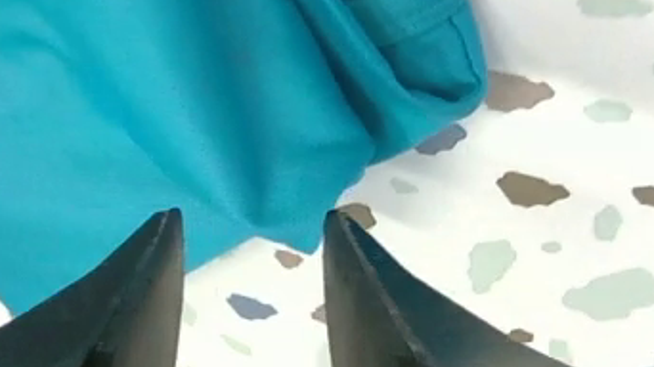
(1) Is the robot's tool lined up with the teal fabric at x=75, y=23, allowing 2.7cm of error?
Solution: No
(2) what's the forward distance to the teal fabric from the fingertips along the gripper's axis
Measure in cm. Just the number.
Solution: 7.3
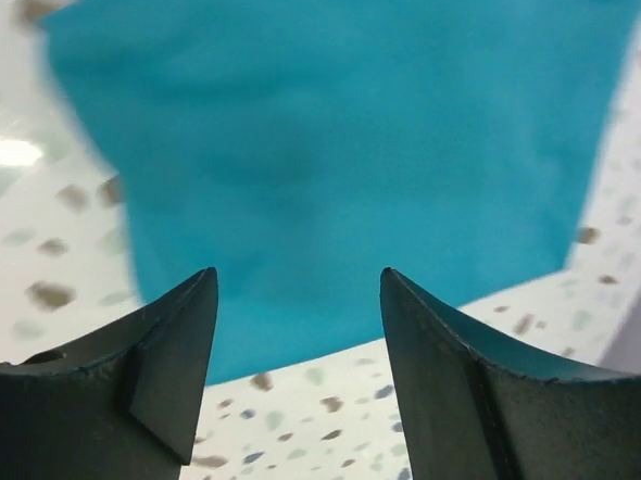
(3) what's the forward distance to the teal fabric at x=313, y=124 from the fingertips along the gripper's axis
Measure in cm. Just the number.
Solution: 8.5
